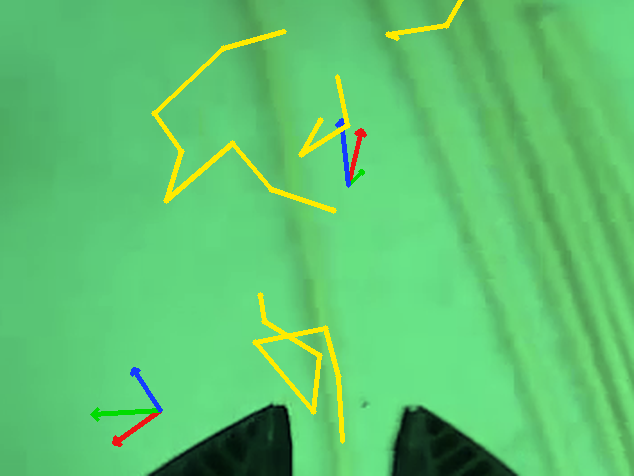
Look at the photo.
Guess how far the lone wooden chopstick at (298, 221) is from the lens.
about 22.1 centimeters
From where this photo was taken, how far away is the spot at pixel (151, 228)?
about 21.8 centimeters
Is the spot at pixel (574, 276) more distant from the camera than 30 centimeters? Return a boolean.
false
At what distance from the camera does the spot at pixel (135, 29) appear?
about 21.3 centimeters
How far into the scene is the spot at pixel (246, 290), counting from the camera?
about 22.2 centimeters
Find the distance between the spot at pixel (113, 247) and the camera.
about 21.7 centimeters
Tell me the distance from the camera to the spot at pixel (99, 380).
about 22.0 centimeters
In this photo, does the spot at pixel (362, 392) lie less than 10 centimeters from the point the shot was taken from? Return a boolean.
false
